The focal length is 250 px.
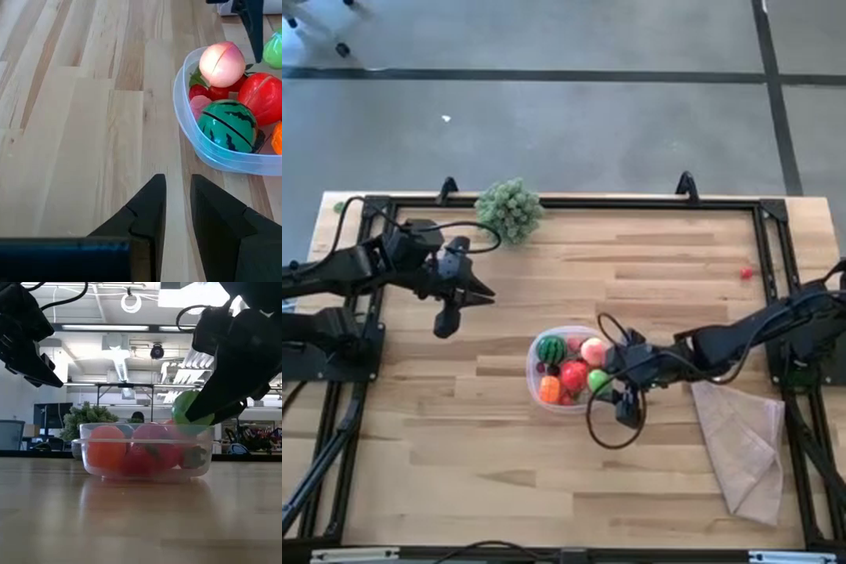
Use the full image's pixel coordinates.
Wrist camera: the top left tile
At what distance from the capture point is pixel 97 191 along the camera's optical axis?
0.26 metres

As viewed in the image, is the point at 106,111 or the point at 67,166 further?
the point at 106,111

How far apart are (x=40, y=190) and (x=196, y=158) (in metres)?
0.16

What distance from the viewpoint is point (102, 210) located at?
0.24 m

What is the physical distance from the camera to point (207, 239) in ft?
0.26

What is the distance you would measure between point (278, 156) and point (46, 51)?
13.31 inches

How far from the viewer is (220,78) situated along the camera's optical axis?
28.0 cm

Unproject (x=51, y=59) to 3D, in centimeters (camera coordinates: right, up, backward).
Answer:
(-12.7, 11.5, -37.0)

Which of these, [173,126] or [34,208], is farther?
[173,126]

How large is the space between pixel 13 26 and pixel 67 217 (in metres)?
0.34

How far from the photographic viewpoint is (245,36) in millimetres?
409

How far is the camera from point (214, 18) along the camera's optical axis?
0.44 meters

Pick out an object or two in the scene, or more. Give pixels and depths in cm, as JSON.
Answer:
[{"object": "striped watermelon", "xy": [228, 125], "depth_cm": 23.3}, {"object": "pink peach", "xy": [222, 64], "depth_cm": 27.0}, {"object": "red tomato", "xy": [266, 95], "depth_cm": 24.4}]

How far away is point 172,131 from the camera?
0.976ft

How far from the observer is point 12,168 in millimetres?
271

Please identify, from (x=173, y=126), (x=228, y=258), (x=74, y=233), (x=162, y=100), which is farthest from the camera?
(x=162, y=100)

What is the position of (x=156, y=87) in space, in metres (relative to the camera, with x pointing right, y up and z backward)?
(0.022, 0.070, -0.339)

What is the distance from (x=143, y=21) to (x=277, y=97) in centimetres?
27.9
